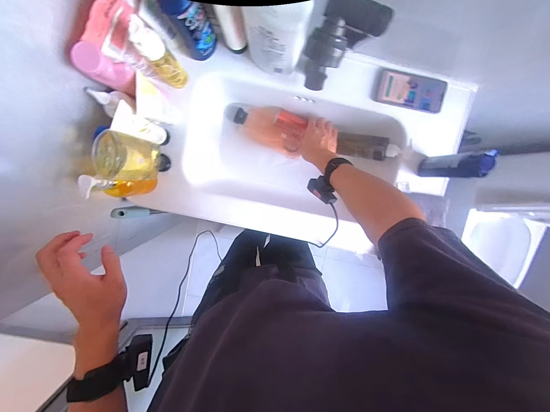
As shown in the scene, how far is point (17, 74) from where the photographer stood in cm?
31.1

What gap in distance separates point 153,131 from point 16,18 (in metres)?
0.223

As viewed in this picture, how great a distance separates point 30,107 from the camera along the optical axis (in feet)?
1.105

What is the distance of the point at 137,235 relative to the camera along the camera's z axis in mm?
696

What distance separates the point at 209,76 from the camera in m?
0.603

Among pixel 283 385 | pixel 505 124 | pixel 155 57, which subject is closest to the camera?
pixel 283 385

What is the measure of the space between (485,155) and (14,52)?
73.1 centimetres

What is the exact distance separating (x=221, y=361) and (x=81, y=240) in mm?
254

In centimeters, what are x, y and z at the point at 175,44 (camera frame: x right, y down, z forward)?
(-22.7, -36.9, 53.3)

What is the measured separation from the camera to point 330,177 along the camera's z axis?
0.485 metres

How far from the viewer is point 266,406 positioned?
0.807 feet

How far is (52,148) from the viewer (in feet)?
1.264

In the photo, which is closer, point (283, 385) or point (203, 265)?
point (283, 385)

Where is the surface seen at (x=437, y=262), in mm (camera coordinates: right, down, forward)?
(174, 60, 249)

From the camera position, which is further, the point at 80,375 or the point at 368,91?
the point at 368,91

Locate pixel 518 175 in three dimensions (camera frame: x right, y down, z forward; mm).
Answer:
(1052, -134, 1007)

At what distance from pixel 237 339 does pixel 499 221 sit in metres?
1.466

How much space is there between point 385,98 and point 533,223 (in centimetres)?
117.1

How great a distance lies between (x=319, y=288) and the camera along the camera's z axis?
1.784 ft

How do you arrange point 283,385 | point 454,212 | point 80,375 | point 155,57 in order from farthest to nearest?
point 454,212 → point 155,57 → point 80,375 → point 283,385

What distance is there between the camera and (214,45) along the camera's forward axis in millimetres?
529

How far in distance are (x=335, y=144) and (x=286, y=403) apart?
1.710ft

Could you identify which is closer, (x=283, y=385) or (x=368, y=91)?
(x=283, y=385)
